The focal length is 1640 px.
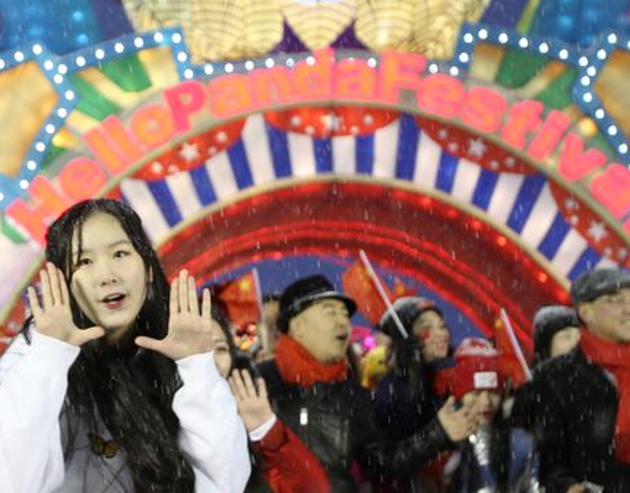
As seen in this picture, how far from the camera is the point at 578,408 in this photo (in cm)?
556

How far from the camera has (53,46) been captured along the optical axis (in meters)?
18.6

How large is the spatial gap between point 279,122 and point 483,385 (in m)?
11.6

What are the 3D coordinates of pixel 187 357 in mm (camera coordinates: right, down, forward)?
(-241, 210, 3127)

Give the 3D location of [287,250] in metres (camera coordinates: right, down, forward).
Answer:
(-0.32, 0.05, 18.81)

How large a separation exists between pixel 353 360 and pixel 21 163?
9.13 metres

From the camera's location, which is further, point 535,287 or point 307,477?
point 535,287

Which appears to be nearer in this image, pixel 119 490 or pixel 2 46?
pixel 119 490

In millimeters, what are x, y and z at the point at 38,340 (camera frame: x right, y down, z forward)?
(-494, 167, 2952)

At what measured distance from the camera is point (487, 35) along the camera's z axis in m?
16.3

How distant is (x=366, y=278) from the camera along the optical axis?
367 inches

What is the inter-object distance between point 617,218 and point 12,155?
6.20m

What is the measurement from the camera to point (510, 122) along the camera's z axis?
16086 mm

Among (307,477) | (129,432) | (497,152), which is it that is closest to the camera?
(129,432)

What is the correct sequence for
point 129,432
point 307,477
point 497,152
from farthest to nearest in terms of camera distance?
1. point 497,152
2. point 307,477
3. point 129,432

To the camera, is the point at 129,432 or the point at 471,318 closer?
the point at 129,432

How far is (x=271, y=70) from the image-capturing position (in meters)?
16.3

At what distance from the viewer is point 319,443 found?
5.46m

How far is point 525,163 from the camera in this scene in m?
16.5

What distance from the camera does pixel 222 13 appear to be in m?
17.4

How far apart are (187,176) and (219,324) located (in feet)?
36.5

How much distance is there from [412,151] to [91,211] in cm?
1374

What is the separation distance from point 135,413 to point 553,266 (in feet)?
44.9
